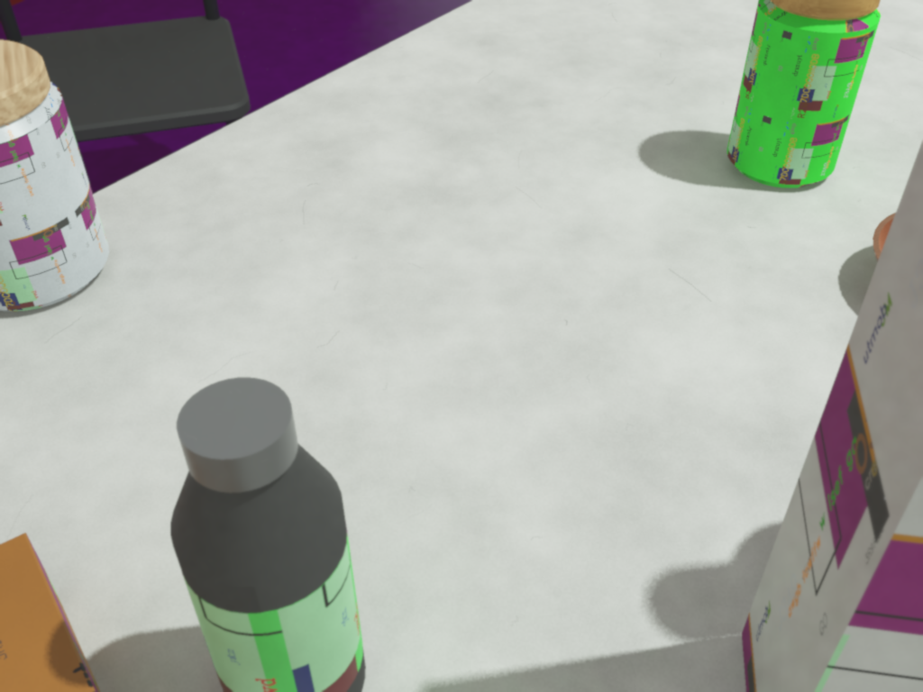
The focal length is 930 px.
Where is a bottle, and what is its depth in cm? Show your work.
Position in the image: (264, 546)
Endpoints: (175, 551), (346, 527)
Span in the image = sqrt((346 - 175)^2 + (551 - 527)^2) = 173 px
Physical span ≈ 4.7 cm
Depth = focal length * physical span / span in the image = 930 * 4.7 / 173 = 25.3 cm
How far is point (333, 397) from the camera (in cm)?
43.7
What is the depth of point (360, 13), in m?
3.056
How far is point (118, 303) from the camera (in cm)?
49.1
